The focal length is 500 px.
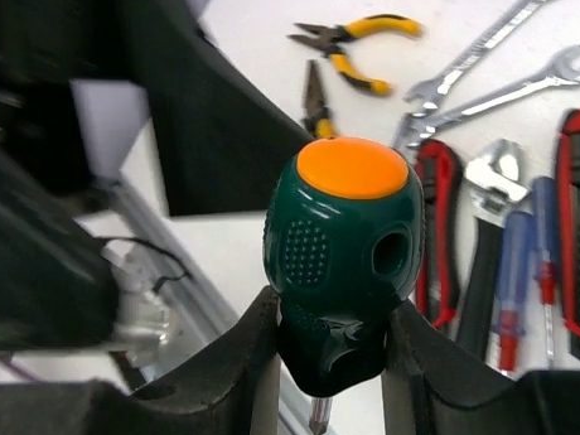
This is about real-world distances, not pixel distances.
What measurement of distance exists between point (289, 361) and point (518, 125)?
0.294 m

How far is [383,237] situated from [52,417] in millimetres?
68

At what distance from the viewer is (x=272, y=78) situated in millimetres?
547

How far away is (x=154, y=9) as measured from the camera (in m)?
0.170

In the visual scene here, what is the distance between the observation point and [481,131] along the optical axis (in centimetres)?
36.2

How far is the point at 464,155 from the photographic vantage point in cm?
36.6

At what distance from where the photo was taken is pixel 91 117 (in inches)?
28.26

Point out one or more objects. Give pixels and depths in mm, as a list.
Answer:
- stubby screwdriver (342, 238): 91 mm

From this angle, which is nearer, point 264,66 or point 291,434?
point 291,434

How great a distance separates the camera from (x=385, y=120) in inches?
16.79

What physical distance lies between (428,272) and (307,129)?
0.625ft

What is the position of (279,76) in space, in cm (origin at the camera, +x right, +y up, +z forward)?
(-1.1, 15.2, 54.0)

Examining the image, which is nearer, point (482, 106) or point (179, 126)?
point (179, 126)

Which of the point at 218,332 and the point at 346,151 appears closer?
the point at 346,151

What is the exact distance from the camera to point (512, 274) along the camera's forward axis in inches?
12.19

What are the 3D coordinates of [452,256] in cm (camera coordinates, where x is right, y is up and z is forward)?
(11.5, -2.8, 34.2)

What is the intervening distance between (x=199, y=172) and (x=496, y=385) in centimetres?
12.8

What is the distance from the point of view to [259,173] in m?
0.165
